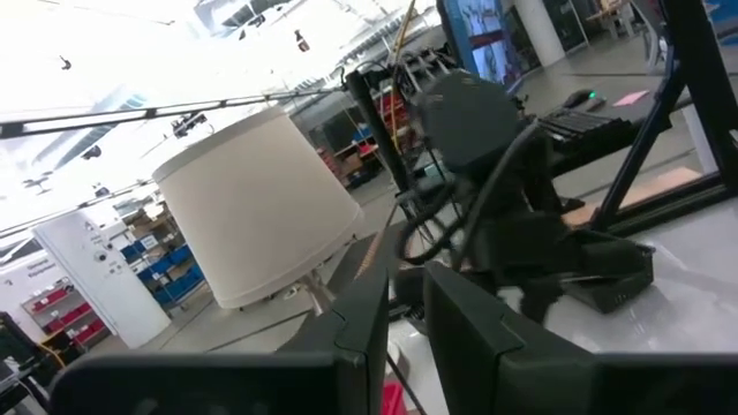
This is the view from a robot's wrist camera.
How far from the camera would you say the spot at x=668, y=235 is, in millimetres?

581 mm or so.

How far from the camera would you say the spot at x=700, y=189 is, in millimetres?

619 mm or so.

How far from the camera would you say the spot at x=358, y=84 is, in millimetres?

1069 mm or so.

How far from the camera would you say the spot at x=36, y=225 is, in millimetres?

4085 mm or so.

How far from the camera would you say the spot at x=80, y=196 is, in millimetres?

4401 mm or so.

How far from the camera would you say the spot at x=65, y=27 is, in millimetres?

3290 mm or so.

